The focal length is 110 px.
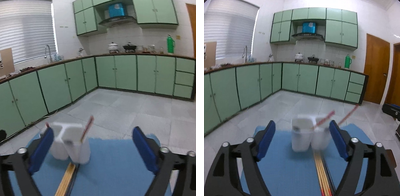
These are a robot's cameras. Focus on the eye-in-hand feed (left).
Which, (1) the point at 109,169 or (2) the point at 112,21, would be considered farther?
(2) the point at 112,21

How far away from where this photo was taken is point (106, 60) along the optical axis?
85.65 inches

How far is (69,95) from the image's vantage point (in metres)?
1.828

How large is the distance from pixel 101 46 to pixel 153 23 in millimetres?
1508

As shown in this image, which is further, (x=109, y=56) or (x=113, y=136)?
(x=109, y=56)

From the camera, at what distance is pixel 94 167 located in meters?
0.303

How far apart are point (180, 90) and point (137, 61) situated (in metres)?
0.953

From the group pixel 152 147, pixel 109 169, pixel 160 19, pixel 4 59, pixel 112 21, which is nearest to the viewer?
pixel 152 147

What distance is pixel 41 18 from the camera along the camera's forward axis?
1531 millimetres

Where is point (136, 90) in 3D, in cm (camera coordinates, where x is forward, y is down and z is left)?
(206.9, -14.3, -76.4)

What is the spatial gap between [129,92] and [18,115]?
77.82 inches

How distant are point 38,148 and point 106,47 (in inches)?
111.85

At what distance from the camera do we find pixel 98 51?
108.65 inches

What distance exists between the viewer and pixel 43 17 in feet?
5.135

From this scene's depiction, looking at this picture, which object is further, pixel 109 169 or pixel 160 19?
pixel 160 19

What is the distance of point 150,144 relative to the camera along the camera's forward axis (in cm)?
8.3

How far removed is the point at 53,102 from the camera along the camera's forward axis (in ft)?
5.279

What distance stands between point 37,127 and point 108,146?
1.304m

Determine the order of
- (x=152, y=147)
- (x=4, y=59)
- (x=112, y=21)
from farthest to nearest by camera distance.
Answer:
(x=112, y=21) → (x=4, y=59) → (x=152, y=147)

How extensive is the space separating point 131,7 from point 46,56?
2.132 m

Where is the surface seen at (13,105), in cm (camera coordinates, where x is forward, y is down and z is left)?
(108.0, 10.1, 106.7)

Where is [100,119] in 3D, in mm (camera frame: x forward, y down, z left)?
(1426, 279, -41)

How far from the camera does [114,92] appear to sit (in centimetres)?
227.0
